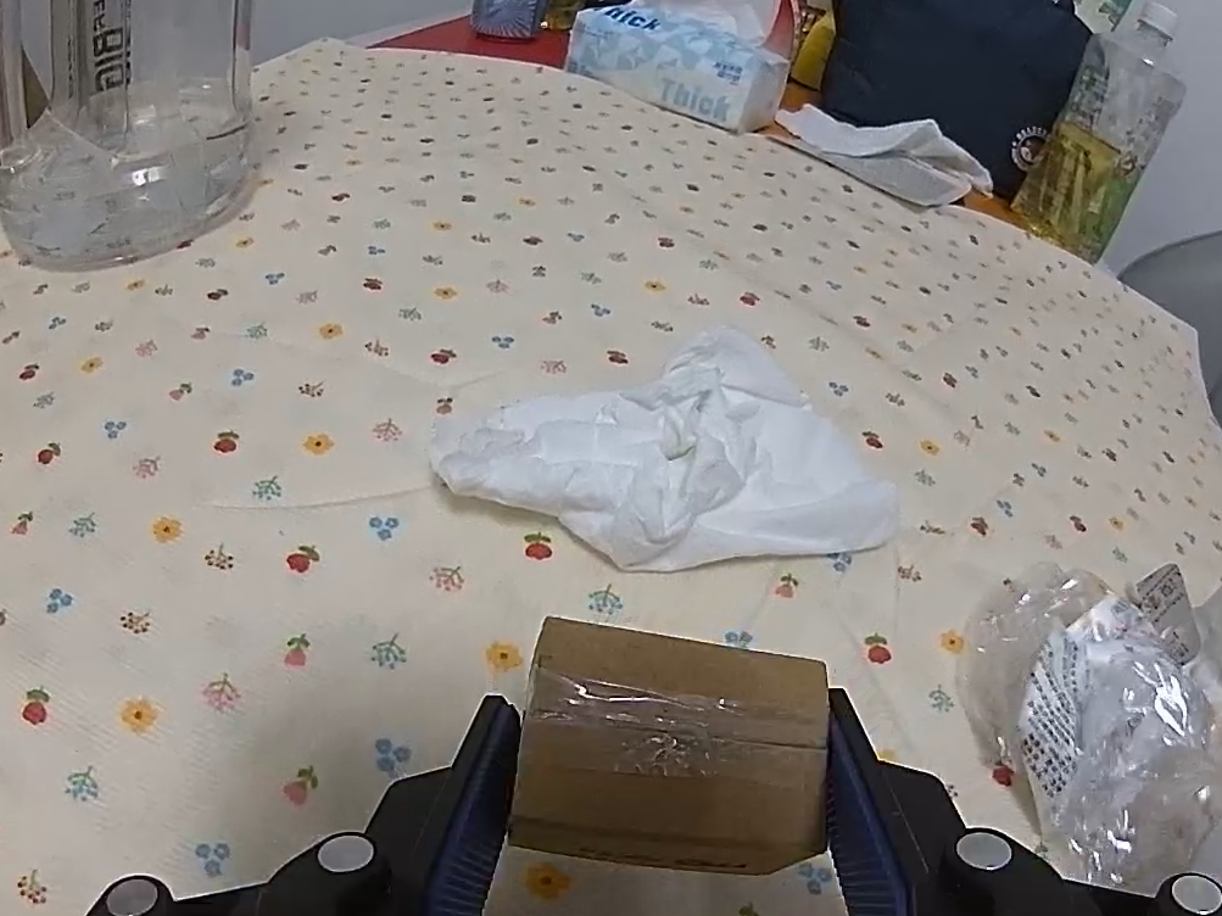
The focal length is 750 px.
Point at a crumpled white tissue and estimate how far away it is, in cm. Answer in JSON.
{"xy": [671, 463], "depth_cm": 17.9}
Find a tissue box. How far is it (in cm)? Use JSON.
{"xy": [678, 55], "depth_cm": 42.2}
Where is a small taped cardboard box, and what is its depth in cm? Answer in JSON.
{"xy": [668, 768], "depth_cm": 10.0}
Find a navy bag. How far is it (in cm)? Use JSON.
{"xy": [966, 49], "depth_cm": 48.6}
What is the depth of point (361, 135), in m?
0.33
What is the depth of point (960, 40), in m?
0.48
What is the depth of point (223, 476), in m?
0.17
